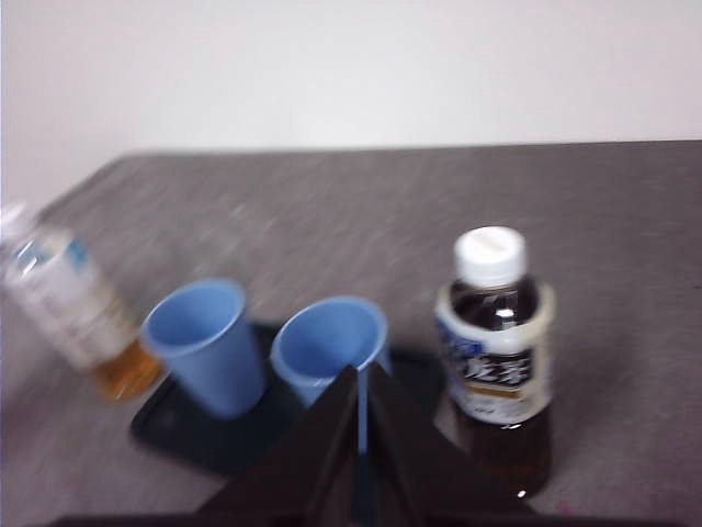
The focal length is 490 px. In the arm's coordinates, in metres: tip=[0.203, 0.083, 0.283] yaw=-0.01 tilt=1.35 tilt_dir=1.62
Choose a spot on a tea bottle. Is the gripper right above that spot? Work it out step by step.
Tea bottle: pixel (496, 351)
Spot straight below the gripper: below the picture
Offset right in the picture ≈ 0.045 m
Offset up in the picture ≈ 0.089 m
Picture right, in the arm's axes = (cos(yaw), sin(yaw)) = (cos(-0.01), sin(-0.01)) = (1.000, -0.010)
Picture up, in the arm's axes = (-sin(yaw), cos(yaw)) = (0.010, 1.000)
Move = offset right × picture right + offset up × picture up = 0.045 × (1.000, -0.010) + 0.089 × (0.010, 1.000) = (0.046, 0.089) m
Target = tip + move = (0.203, 0.083) + (0.046, 0.089) = (0.249, 0.172) m
Distance to move = √(0.046² + 0.089²) = 0.100 m
Lined up (within 0.02 m)? 0.100 ≥ 0.02, so no
